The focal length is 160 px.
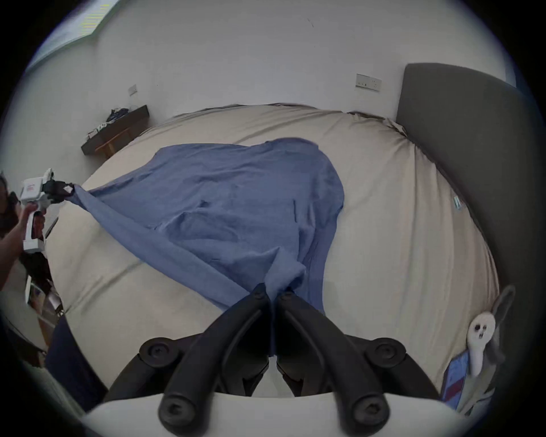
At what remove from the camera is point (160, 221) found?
262mm

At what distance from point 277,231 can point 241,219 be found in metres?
0.060

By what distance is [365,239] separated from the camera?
239 mm

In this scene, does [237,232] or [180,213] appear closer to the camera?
[237,232]

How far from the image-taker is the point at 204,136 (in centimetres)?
59.2

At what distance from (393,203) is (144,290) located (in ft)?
1.653

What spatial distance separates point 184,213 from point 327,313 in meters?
0.271

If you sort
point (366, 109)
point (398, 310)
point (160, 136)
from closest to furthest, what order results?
point (398, 310), point (160, 136), point (366, 109)

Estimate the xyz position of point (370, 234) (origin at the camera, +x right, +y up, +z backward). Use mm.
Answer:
(168, -26, -245)

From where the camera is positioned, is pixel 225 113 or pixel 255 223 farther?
pixel 225 113

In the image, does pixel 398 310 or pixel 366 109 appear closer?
pixel 398 310

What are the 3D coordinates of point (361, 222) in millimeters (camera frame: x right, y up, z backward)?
(158, -6, -263)

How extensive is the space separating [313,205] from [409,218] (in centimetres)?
21.8

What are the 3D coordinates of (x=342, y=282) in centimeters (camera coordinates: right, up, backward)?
(9.6, -8.7, -19.7)

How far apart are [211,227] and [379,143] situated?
67.8 centimetres

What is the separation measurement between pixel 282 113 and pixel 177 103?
3.527 feet

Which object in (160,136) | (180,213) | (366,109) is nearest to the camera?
(180,213)

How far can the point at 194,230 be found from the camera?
24.1 centimetres

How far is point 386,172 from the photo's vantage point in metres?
0.368

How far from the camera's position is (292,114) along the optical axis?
0.769m

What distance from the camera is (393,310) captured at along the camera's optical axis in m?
0.159

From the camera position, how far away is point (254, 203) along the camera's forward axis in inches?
10.73

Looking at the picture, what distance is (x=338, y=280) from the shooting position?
0.200m
